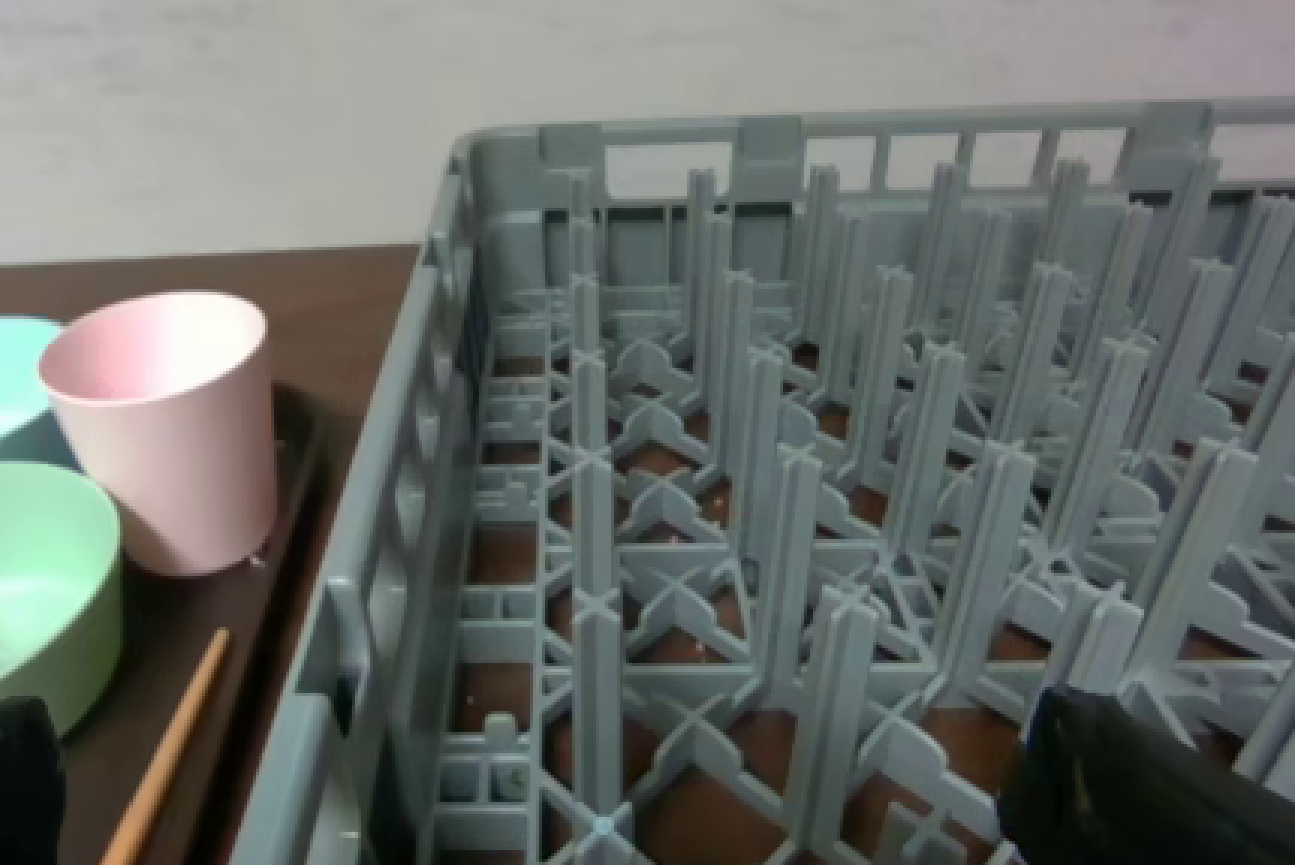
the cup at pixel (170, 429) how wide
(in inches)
2.5

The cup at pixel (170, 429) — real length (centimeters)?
10.0

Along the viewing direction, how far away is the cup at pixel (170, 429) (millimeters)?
308

